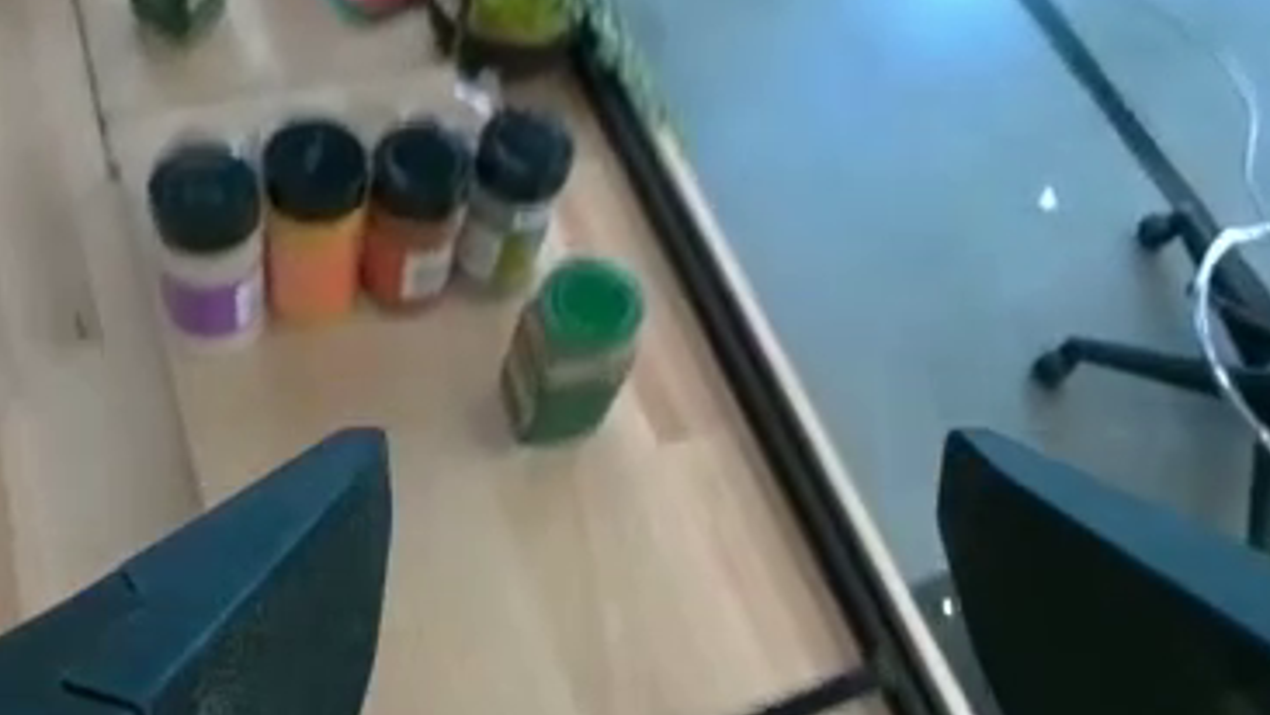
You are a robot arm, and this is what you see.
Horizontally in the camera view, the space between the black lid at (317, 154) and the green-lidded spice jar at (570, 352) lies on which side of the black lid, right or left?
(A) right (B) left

A

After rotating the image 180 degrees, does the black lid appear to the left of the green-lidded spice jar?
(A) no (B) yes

A

